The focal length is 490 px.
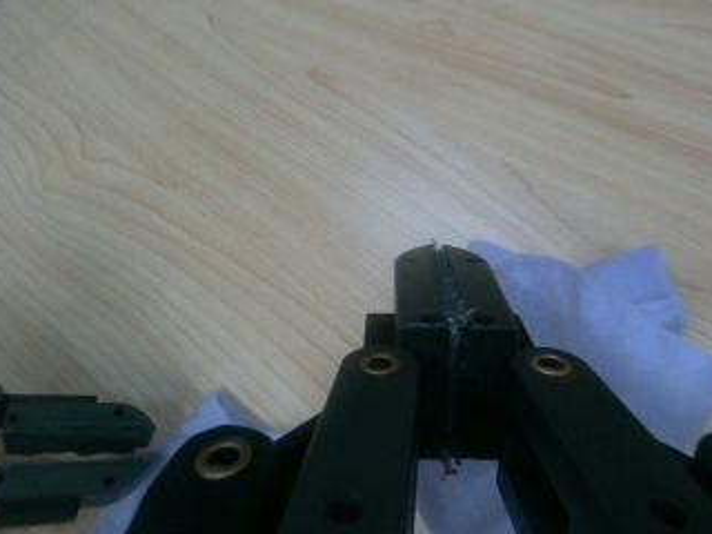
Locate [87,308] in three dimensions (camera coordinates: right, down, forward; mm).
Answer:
(-118, 18, 220)

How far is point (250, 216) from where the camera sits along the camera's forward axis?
221 millimetres

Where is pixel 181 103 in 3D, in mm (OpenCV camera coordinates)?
(-94, -88, 267)

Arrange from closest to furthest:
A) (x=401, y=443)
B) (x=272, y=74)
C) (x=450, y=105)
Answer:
(x=401, y=443), (x=450, y=105), (x=272, y=74)

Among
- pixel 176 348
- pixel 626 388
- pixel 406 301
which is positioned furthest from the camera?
pixel 176 348

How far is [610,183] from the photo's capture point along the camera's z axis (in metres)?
0.185

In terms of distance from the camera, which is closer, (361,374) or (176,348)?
(361,374)

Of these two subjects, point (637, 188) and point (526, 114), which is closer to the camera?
point (637, 188)

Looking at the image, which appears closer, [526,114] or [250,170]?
[526,114]

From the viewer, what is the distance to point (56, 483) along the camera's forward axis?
0.146 metres

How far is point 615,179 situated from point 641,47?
0.246ft

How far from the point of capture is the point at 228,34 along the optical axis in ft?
0.933

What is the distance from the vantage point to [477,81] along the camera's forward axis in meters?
0.225

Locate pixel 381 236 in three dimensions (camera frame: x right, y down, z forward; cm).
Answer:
(1.1, -1.2, 20.0)

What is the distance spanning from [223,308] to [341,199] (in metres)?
0.068

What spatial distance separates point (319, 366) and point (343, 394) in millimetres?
119

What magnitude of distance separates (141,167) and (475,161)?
166mm

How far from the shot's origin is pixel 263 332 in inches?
7.61

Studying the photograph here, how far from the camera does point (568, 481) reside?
0.053 m

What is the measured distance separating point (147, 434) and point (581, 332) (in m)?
0.147

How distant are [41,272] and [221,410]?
12.8 centimetres

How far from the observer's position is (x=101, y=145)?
0.875 ft

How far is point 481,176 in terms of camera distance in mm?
201
